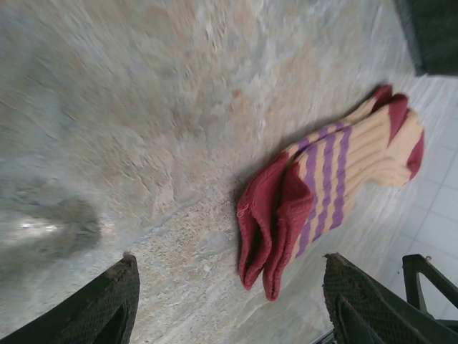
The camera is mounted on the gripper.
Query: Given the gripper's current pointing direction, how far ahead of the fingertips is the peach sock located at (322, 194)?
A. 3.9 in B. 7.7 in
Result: A
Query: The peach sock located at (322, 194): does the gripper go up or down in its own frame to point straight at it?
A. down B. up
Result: A
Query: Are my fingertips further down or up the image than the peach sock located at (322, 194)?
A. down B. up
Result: A
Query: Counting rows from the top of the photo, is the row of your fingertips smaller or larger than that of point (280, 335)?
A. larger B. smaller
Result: B
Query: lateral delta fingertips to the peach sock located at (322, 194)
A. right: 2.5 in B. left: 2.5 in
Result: A
